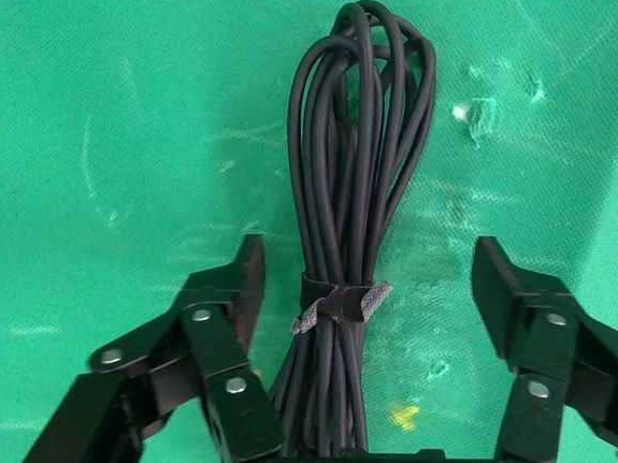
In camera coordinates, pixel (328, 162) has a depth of 149 millimeters.
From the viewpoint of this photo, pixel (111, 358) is 106 millimeters away.
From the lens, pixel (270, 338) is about 182 millimeters away.
